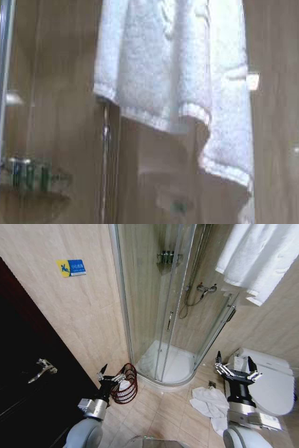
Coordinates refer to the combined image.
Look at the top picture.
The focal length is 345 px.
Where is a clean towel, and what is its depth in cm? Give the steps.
Pixel: (173, 40)
Edge pixels: (95, 82), (246, 73)
Span in the image = sqrt((246 - 95)**2 + (82 - 73)**2) = 151 px
True span ~ 26.6 cm
Depth = focal length * true span / span in the image = 345 * 26.6 / 151 = 60.8 cm
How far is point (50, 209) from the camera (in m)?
1.454
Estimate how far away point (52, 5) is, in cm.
166.4
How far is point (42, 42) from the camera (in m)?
1.632
